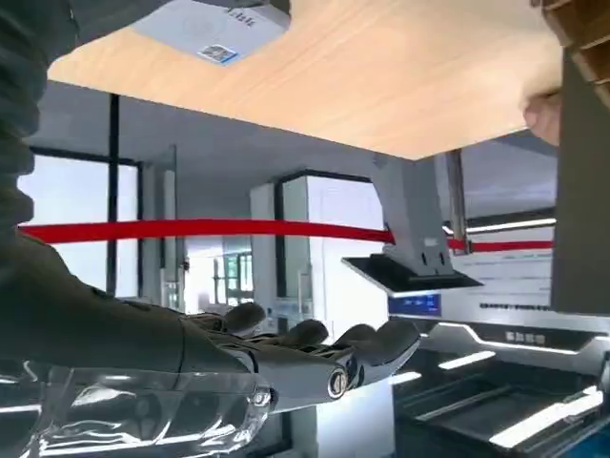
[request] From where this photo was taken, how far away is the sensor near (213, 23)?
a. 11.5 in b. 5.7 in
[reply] a.
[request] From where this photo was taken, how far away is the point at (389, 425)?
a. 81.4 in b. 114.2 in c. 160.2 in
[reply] c.
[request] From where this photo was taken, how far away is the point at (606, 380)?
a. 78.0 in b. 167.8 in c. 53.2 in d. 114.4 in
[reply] b.
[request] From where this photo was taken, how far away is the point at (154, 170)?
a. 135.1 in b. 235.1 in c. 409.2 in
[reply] a.
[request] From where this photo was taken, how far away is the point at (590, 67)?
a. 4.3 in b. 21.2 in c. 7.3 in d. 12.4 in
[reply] c.
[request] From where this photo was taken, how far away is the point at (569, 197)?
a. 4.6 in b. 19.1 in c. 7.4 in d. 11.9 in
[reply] d.
